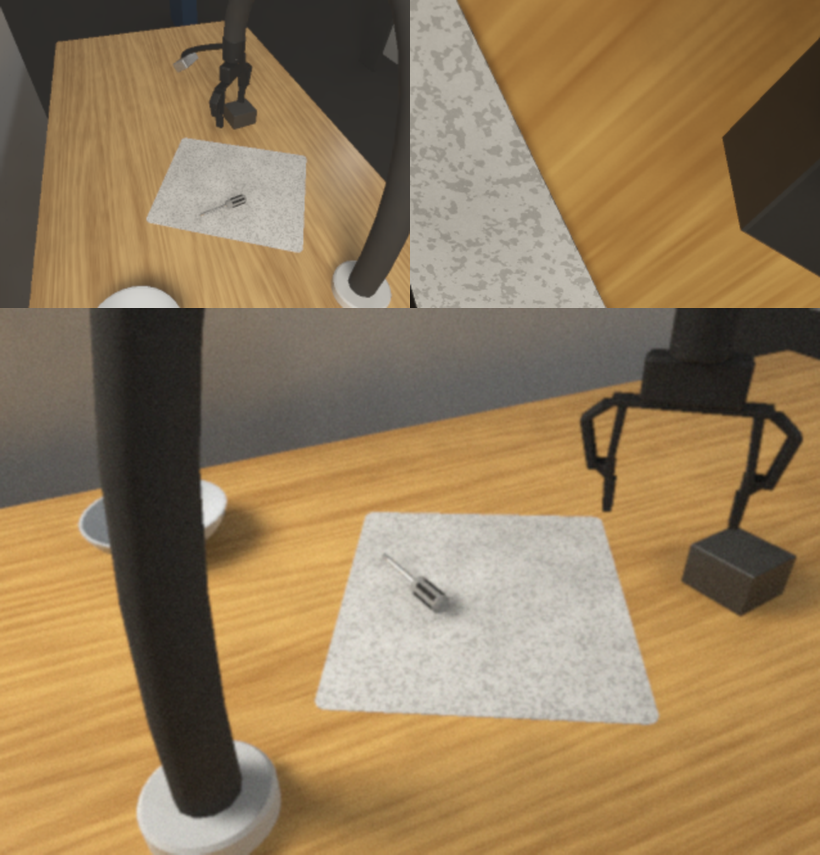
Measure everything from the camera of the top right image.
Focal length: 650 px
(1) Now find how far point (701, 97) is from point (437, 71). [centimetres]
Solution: 7.7 cm.
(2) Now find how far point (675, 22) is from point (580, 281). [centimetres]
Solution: 10.6 cm.
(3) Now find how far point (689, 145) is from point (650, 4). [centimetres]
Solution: 4.8 cm.
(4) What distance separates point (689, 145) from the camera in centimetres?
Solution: 20.3 cm.
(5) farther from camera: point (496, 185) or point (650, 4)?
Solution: Point (496, 185).
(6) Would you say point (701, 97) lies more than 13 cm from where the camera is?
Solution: Yes.
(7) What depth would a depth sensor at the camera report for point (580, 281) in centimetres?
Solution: 23.7 cm.
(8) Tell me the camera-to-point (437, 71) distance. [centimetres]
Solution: 18.9 cm.
